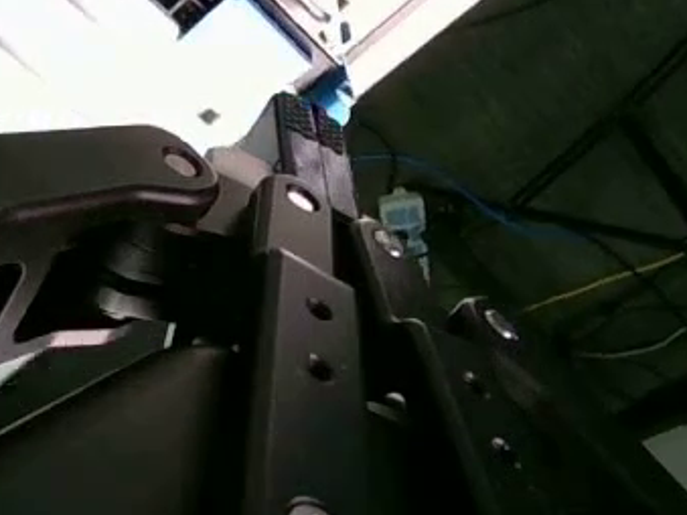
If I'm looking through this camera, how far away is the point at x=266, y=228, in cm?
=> 11.0 cm
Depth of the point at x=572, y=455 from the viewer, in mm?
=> 109 mm
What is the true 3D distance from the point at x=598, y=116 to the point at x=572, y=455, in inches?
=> 50.8 in
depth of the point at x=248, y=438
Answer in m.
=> 0.072 m
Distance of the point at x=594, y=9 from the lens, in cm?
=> 121.0 cm
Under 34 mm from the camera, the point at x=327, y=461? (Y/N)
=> N
